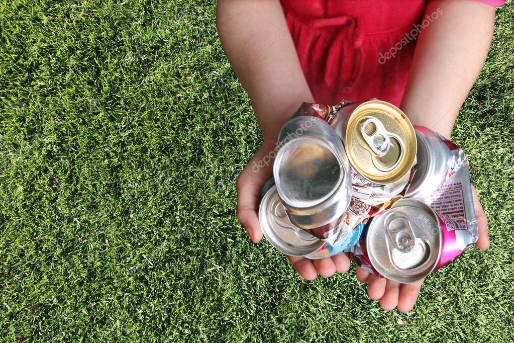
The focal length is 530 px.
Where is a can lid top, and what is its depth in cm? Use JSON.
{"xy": [405, 241], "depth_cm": 34.3}
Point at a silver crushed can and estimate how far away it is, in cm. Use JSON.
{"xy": [446, 191], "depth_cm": 33.4}
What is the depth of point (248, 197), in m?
0.357
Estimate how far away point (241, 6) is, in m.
0.372
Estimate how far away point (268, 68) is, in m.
0.362
